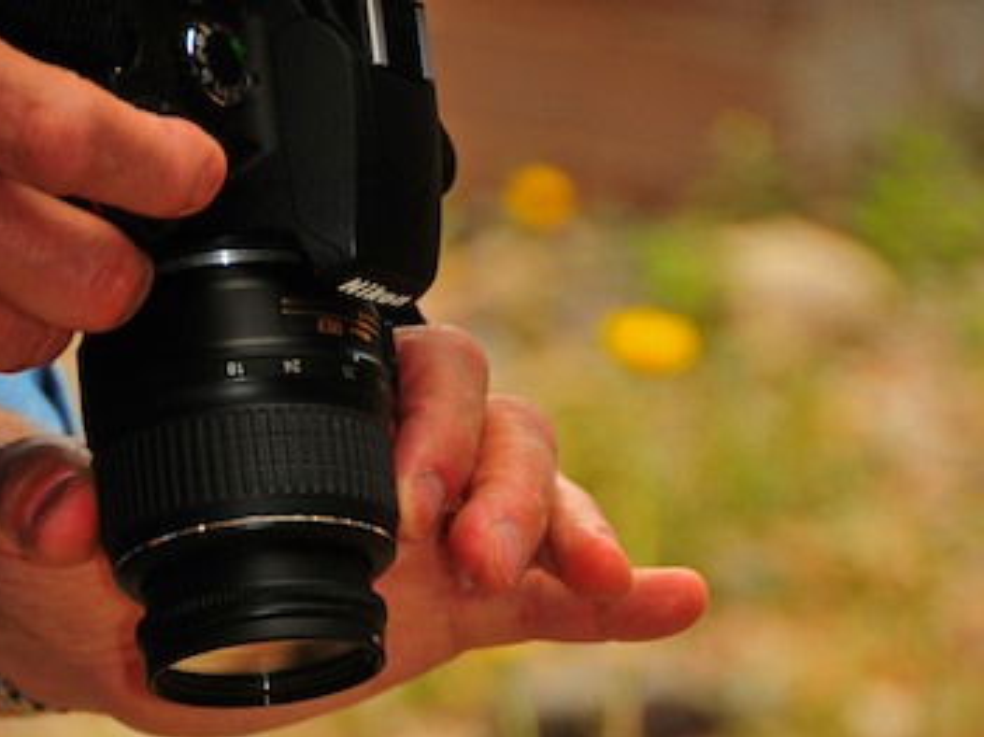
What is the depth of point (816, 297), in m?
5.90
